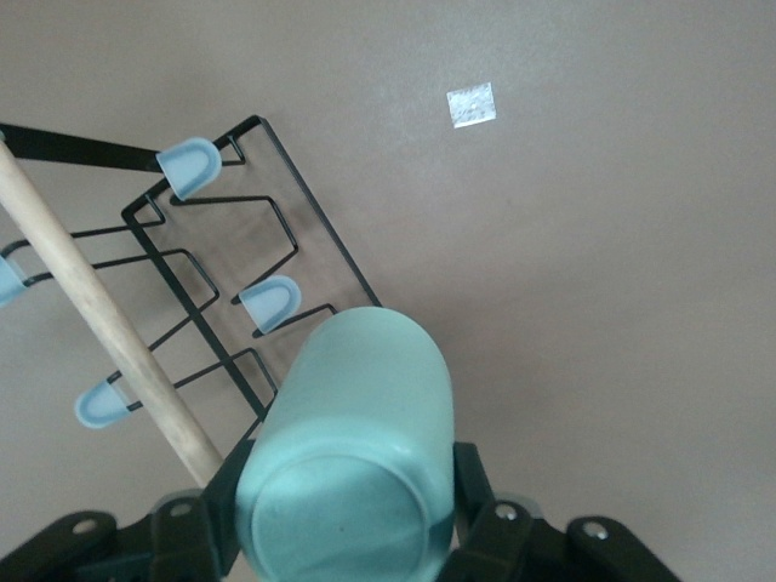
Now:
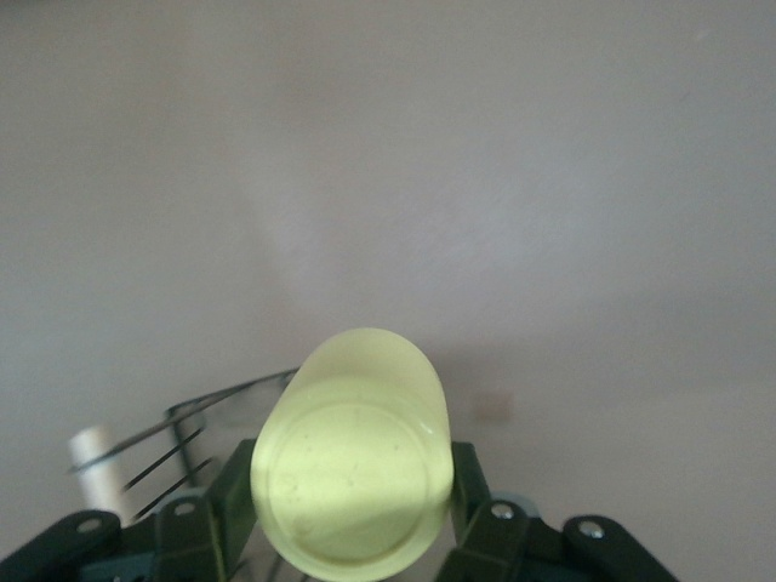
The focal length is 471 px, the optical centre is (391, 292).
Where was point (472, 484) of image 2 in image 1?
on the gripper
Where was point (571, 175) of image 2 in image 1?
out of view
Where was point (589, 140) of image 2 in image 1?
out of view
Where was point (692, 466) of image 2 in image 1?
[708, 107]
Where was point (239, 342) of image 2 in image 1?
[169, 120]
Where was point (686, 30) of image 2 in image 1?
out of view
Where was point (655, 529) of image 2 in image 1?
[676, 192]
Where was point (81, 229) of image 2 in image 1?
out of view
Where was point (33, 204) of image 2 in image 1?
out of view
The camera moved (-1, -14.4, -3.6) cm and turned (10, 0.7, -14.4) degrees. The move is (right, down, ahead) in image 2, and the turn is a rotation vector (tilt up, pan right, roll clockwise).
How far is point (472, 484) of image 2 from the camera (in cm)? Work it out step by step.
Match in image 1: it moves with the camera, so can't triangulate
Depth by eye ≈ 12.7 cm
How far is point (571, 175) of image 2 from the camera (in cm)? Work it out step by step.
Match in image 1: out of view, so can't triangulate
Depth by eye ≈ 36.5 cm
